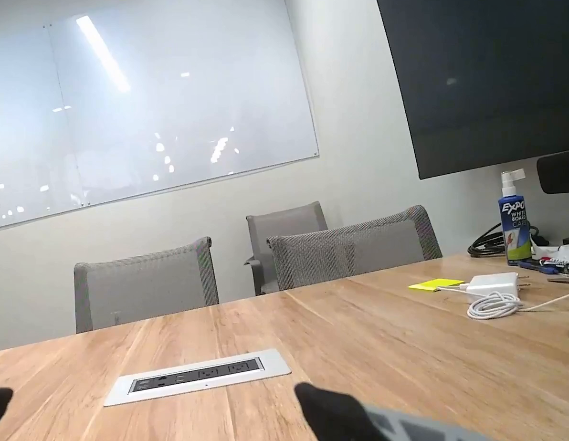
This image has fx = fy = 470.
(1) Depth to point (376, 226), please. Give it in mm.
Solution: roughly 1380 mm
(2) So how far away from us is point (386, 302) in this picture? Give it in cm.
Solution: roughly 89.6 cm
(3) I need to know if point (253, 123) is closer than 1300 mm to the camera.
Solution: no
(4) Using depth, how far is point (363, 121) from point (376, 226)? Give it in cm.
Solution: roughly 107.6 cm
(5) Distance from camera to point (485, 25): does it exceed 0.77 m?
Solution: yes
